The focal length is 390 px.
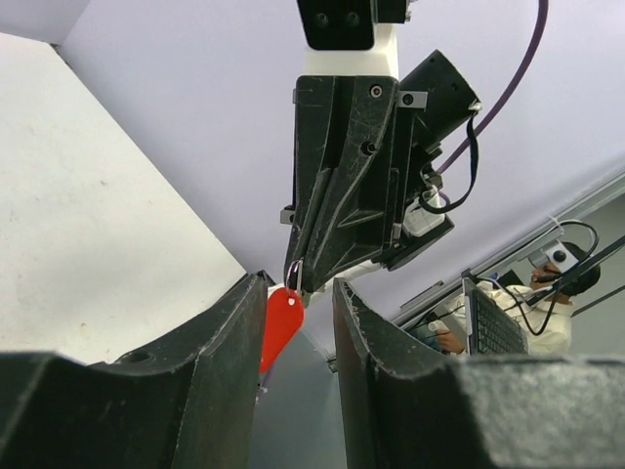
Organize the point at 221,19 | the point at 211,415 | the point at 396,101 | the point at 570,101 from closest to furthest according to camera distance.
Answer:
the point at 211,415, the point at 396,101, the point at 570,101, the point at 221,19

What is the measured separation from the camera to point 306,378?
851mm

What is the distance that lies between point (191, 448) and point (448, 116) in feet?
0.91

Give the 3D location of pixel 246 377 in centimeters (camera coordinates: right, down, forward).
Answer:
(-1.7, 3.6, 9.9)

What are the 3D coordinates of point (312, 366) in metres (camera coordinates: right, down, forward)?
(0.006, 0.300, 0.901)

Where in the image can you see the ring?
[293,275]

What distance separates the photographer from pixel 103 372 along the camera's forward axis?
4.0cm

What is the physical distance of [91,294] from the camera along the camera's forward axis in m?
0.57

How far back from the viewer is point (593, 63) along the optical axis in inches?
27.04

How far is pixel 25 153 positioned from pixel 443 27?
777 millimetres

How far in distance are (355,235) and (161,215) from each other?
0.67m

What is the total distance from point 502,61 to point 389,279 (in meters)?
0.50

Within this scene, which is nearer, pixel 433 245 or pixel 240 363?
pixel 240 363

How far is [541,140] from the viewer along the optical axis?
2.426ft

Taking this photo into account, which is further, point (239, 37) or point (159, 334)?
point (239, 37)

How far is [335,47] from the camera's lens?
0.23 m

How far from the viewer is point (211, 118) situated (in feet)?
2.92

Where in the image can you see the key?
(279,323)

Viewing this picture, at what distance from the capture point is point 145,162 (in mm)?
882
